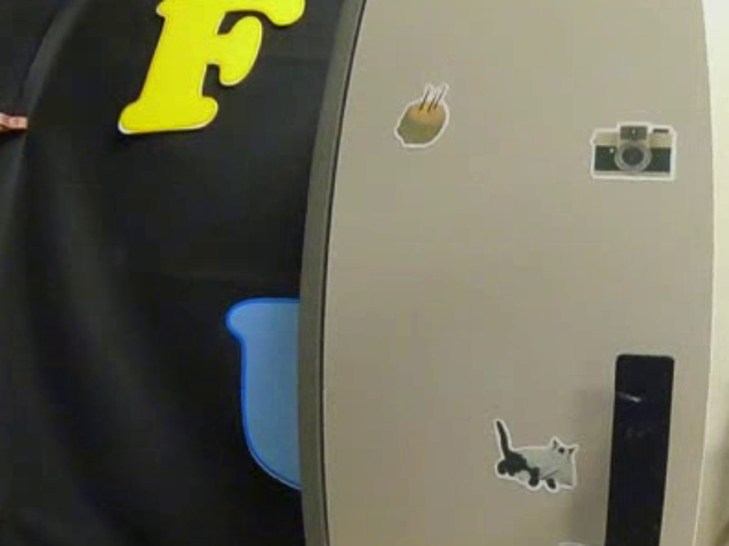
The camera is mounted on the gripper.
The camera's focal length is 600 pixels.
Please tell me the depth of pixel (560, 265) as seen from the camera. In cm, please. 28.7 centimetres.
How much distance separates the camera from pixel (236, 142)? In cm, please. 90.0 centimetres.
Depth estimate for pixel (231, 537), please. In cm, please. 83.8 centimetres.
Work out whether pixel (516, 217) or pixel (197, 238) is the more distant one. Pixel (197, 238).
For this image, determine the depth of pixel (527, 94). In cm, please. 31.0 centimetres.
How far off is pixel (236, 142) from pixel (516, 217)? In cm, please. 69.1 centimetres.
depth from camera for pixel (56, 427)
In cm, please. 85.3 centimetres.
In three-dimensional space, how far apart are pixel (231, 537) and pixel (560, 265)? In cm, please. 79.7 centimetres.
